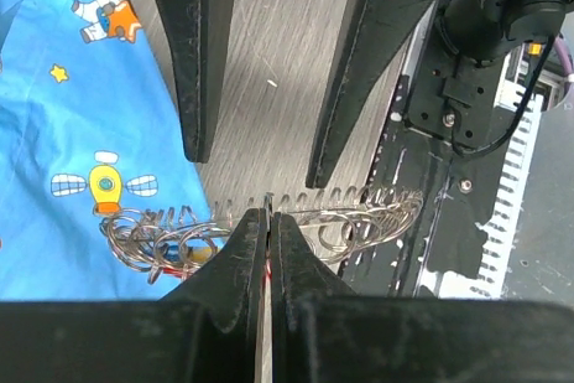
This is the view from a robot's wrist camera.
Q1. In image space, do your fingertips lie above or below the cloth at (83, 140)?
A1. below

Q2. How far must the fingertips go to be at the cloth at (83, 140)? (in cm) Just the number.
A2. 22.6

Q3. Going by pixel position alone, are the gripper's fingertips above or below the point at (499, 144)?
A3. below

